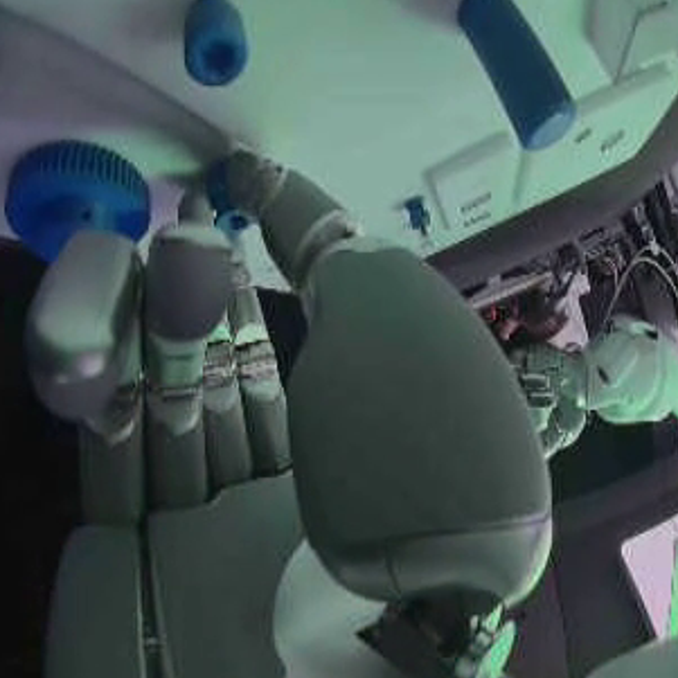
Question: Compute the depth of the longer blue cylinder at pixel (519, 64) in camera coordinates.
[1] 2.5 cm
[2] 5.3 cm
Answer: [2] 5.3 cm

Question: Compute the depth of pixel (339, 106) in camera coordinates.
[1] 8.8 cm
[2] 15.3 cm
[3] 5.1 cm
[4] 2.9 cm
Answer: [1] 8.8 cm

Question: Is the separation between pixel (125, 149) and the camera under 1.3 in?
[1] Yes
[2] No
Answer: [2] No

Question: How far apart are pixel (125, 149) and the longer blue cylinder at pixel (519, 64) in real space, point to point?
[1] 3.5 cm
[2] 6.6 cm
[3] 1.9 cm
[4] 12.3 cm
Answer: [4] 12.3 cm

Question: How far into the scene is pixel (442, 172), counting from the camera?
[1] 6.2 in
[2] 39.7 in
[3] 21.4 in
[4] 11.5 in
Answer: [1] 6.2 in

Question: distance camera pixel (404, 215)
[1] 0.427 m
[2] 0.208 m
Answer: [2] 0.208 m

